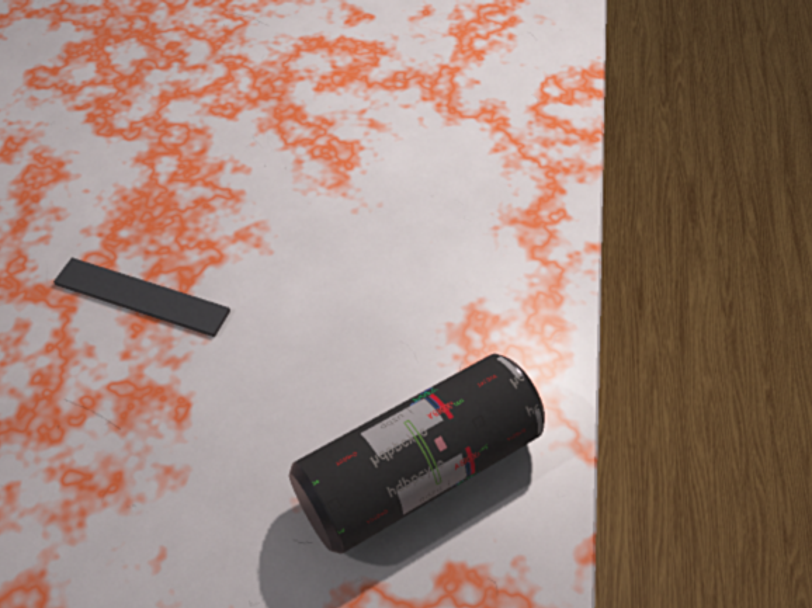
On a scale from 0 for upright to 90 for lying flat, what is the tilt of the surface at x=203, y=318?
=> approx. 90°
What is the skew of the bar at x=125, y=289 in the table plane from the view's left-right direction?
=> approx. 20°
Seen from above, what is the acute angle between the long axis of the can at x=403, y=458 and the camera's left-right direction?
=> approx. 32°
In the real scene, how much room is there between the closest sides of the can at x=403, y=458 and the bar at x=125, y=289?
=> approx. 4.7 inches
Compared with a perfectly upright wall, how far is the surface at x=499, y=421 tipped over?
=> approx. 50°
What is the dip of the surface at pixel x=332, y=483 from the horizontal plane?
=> approx. 8°
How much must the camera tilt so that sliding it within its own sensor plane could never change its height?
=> approx. 36°
